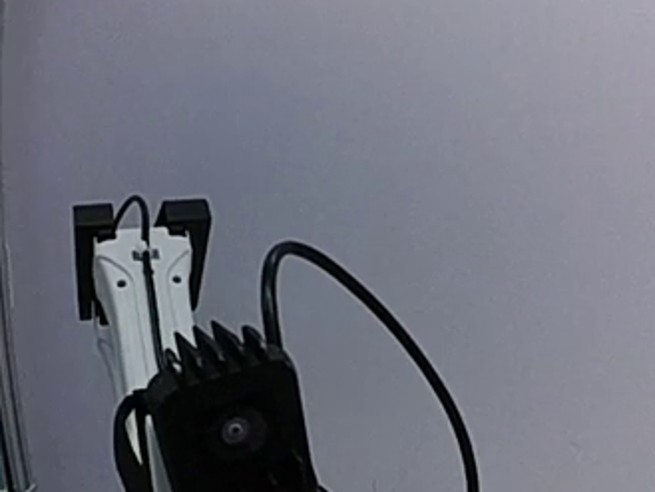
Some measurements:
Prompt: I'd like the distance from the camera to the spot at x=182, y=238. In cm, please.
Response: 43.3 cm

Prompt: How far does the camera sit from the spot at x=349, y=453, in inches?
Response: 25.5 in

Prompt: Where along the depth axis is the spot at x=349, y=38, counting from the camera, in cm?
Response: 59.1 cm

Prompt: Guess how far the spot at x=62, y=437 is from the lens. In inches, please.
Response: 26.5 in

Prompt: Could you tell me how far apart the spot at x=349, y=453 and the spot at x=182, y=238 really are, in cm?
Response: 32.0 cm

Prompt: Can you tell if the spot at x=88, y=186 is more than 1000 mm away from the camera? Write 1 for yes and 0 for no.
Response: 0

